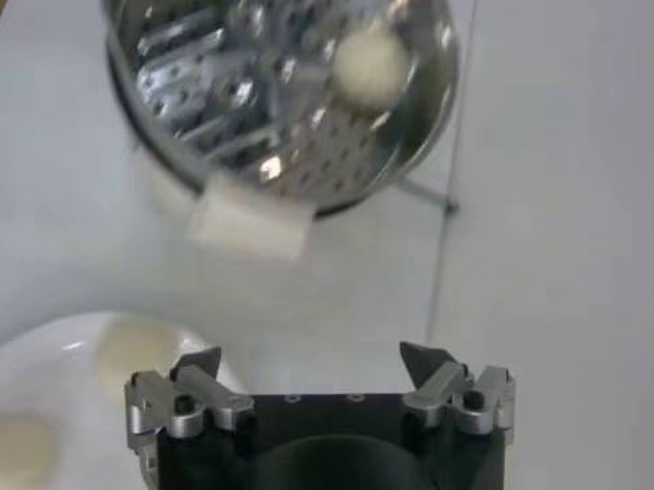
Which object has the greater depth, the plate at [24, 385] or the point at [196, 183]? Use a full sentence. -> Between the plate at [24, 385] and the point at [196, 183], the one lying at greater depth is the plate at [24, 385].
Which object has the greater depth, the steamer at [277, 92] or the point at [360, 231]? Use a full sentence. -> Between the steamer at [277, 92] and the point at [360, 231], the one lying at greater depth is the point at [360, 231].
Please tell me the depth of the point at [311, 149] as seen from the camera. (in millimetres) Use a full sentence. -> The camera sees the point at [311, 149] at a depth of 415 mm.
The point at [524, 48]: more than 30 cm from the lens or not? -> Yes
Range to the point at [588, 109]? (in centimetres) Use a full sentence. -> From where the picture was taken, the point at [588, 109] is about 48.0 cm away.
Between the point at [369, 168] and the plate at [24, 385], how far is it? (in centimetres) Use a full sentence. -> In the real scene, the plate at [24, 385] and the point at [369, 168] are separated by 39.9 cm, point to point.
